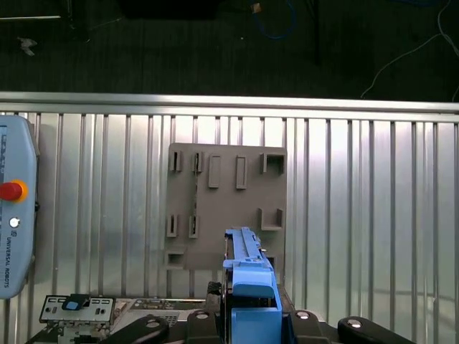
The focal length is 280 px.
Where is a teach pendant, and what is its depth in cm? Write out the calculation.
Location: (12, 208)
Endpoints: (19, 116), (19, 292)
Apparent size = 292 - 116 = 176 px
True size ≈ 28.3 cm
Distance from the camera = focal length * true size / apparent size = 280 * 28.3 / 176 = 45.0 cm
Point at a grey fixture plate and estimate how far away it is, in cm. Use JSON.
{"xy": [226, 204], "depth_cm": 48.9}
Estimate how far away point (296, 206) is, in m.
0.505
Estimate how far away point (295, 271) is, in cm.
50.1
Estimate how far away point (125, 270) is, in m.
0.493
